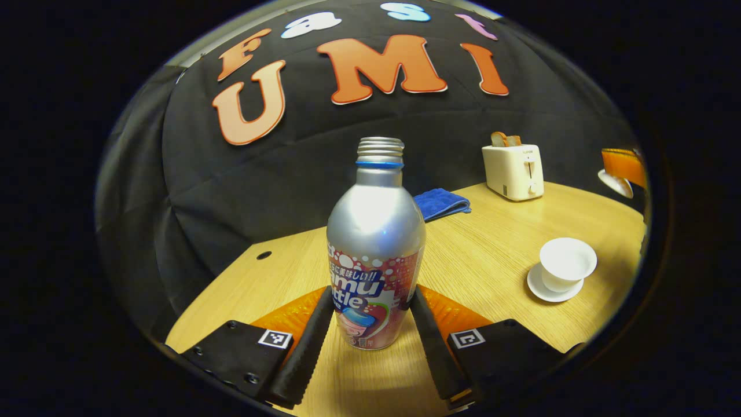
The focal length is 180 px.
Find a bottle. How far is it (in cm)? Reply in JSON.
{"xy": [377, 222], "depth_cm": 8.6}
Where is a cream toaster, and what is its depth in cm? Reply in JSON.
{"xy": [513, 165], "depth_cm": 34.6}
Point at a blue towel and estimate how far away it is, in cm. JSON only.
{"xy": [438, 203], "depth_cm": 45.9}
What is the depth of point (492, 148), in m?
0.41
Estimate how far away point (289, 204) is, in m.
0.54
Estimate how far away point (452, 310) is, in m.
0.09
